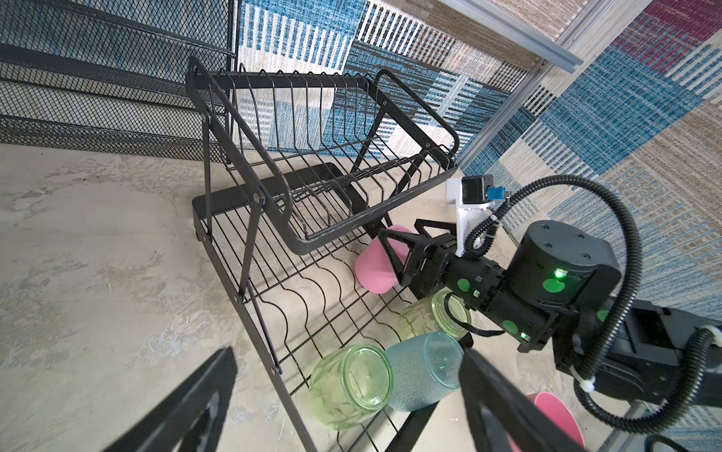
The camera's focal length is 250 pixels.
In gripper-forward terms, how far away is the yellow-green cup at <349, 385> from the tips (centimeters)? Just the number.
10.1

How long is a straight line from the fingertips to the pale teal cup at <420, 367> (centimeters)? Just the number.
24.2

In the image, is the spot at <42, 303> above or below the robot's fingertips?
above

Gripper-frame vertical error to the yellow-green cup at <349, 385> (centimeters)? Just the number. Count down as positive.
17.5

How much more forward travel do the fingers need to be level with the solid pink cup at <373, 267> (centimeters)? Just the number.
27.3

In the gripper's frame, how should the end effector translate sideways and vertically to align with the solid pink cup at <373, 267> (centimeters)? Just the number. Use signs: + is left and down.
[-4.7, 16.5]

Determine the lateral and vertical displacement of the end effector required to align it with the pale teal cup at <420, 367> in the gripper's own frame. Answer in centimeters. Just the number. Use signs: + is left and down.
[-8.7, 18.7]

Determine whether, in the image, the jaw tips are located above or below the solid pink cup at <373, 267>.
below

